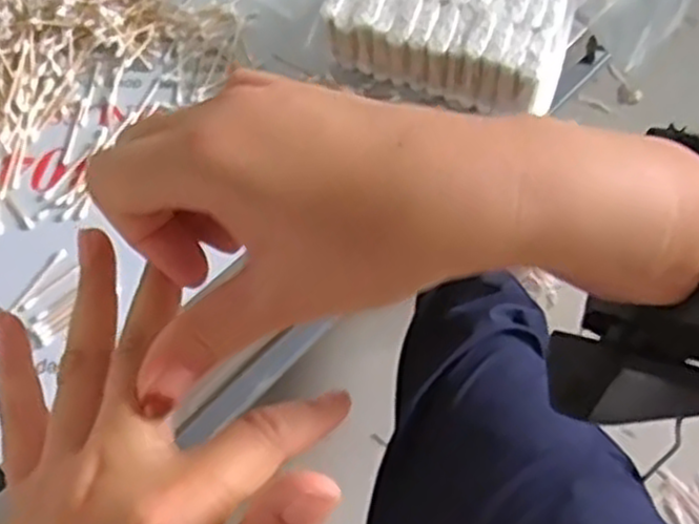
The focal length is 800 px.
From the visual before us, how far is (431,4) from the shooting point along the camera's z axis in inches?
27.92

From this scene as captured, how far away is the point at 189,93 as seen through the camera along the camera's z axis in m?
0.751

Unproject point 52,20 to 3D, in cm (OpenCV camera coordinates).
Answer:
(-28.0, -22.8, 74.2)

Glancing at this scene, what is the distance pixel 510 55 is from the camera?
68.5cm

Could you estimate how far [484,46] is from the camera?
685 millimetres

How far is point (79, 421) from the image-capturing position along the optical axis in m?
0.249

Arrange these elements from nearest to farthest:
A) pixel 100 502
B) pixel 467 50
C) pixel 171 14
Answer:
pixel 100 502
pixel 467 50
pixel 171 14

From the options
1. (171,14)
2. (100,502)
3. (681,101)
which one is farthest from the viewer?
(681,101)

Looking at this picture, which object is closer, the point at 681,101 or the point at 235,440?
the point at 235,440

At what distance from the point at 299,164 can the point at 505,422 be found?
464 millimetres

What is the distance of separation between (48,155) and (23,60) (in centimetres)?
10.0

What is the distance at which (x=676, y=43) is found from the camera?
1.434m

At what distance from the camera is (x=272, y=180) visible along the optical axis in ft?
0.742

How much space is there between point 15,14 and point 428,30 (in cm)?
39.4

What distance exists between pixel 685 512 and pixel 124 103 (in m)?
0.862

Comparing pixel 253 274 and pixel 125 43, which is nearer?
pixel 253 274

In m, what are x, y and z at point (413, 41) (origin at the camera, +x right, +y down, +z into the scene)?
(0.057, -0.197, 0.695)

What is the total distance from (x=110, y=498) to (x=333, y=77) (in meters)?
0.600

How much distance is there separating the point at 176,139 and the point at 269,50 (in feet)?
1.930

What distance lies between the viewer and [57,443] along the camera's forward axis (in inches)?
9.75

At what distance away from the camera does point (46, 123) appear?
0.728 meters

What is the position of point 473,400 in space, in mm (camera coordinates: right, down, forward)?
(104, 115, 676)

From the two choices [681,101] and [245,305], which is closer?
[245,305]
